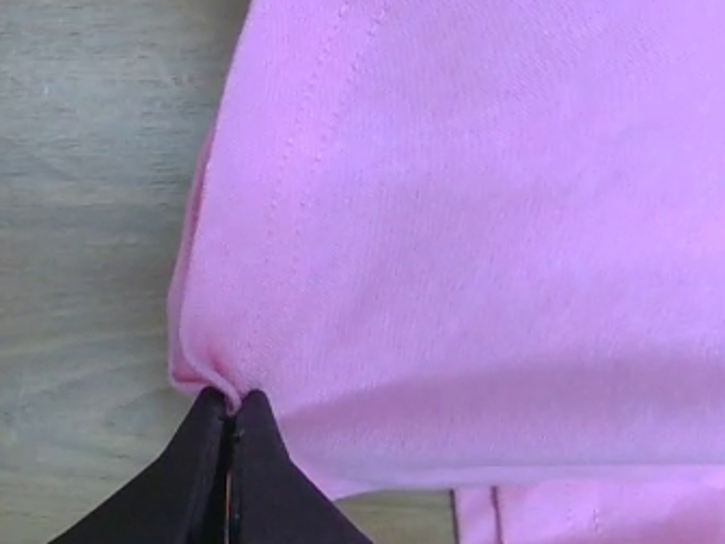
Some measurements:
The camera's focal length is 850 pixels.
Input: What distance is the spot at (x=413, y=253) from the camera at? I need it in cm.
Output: 17.0 centimeters
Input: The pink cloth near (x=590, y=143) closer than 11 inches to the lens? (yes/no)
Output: yes
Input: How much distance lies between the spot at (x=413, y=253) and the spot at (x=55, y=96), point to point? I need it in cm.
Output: 7.8 centimeters
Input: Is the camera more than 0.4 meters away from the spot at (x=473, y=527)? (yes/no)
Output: no
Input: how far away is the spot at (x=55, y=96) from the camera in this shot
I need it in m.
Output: 0.163 meters
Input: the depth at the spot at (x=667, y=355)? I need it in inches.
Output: 7.0 inches
